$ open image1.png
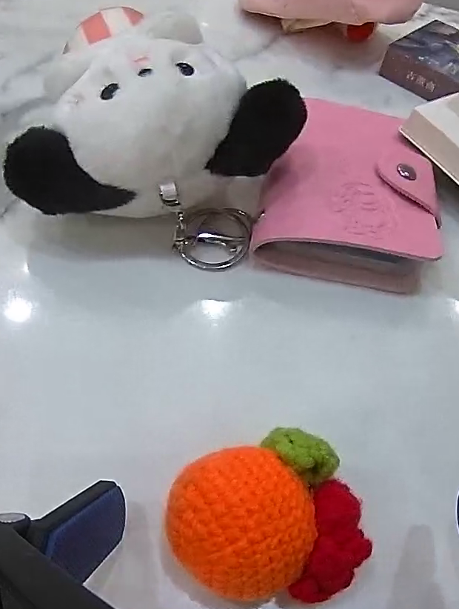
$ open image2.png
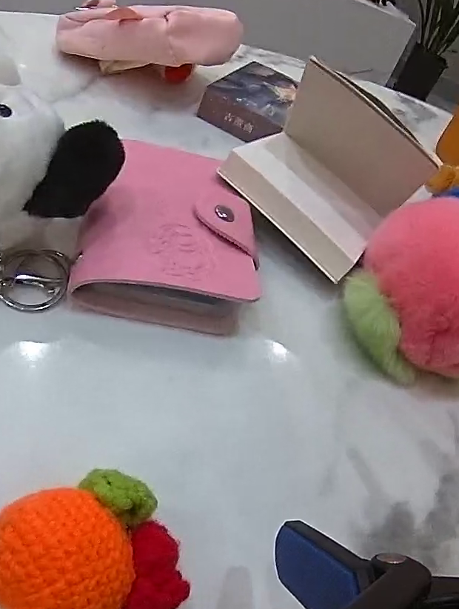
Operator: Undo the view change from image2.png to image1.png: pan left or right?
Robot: right
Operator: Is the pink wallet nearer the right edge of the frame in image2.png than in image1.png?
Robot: no
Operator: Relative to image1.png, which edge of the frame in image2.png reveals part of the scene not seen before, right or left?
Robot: right
